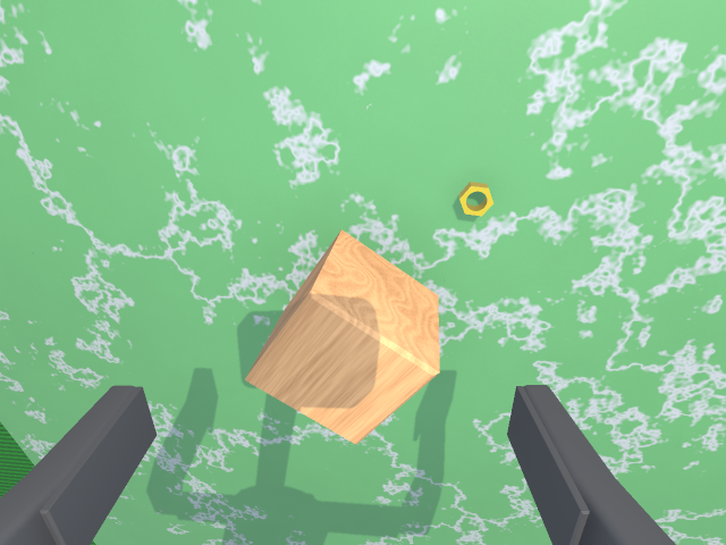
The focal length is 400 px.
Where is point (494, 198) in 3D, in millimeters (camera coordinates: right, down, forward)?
(44, -25, 133)

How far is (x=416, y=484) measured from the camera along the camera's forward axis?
0.215 m

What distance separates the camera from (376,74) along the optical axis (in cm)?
12.0

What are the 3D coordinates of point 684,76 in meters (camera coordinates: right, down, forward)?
(0.089, -0.054, 0.109)

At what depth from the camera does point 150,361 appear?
19.9 cm

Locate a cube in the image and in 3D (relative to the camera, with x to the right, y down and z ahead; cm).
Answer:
[352,342], at (-0.3, 2.0, 11.4)

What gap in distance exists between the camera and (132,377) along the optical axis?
20.8 centimetres

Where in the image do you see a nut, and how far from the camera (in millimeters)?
[479,208], 132 millimeters

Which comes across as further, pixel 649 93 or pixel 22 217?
pixel 22 217

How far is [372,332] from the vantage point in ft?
0.369

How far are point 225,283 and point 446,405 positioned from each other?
114 mm

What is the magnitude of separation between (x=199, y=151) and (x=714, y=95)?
0.159 m

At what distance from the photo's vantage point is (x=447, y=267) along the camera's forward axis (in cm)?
14.8

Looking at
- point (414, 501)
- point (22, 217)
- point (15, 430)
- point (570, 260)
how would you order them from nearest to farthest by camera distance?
point (570, 260)
point (22, 217)
point (414, 501)
point (15, 430)

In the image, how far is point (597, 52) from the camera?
0.109 meters

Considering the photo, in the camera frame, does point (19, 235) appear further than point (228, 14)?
Yes

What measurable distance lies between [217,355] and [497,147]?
15.3 centimetres

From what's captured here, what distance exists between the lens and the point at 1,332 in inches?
8.10
